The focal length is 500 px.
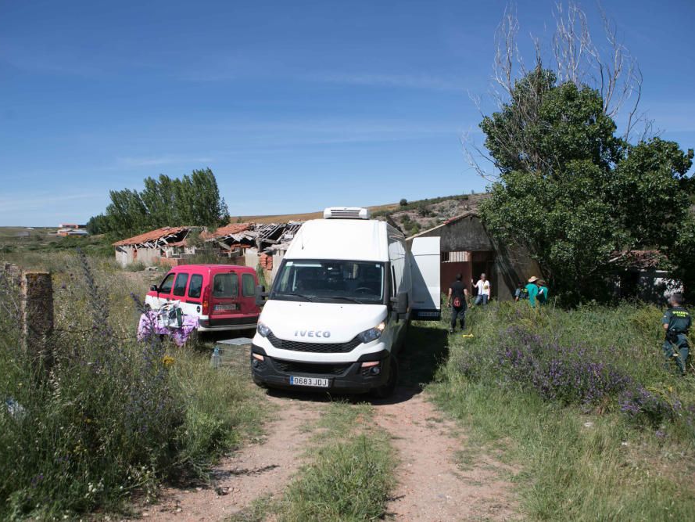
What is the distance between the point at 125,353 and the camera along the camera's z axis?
454 centimetres

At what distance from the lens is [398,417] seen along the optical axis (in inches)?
265

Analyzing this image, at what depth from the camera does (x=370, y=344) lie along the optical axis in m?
7.09

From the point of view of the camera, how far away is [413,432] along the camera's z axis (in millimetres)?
6158

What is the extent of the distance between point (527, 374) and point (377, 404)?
7.00 feet

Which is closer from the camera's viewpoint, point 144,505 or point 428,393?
point 144,505

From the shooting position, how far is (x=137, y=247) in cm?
4140

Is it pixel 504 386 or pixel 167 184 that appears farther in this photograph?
pixel 167 184

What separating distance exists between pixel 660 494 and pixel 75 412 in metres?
4.76

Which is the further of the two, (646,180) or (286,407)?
(646,180)

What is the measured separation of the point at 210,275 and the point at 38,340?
20.5ft

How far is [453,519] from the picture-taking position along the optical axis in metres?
4.02

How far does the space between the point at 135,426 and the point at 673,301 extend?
8456 millimetres

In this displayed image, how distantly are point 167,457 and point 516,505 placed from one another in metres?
3.06

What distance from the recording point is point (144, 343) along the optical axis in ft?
15.9

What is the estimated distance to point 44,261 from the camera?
23669 mm

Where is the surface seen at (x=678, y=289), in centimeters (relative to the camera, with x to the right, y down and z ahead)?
(1055, 90, 1610)

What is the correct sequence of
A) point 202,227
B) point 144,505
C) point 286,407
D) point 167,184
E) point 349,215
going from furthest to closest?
point 167,184
point 202,227
point 349,215
point 286,407
point 144,505

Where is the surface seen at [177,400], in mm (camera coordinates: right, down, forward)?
(-1715, 1400, 5074)

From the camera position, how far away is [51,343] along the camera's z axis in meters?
4.18

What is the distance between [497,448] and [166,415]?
3.46 m

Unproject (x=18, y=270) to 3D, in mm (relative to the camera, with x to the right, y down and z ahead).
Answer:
(-4612, 132, 7063)

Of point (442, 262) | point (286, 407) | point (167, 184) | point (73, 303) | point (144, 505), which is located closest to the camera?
point (144, 505)
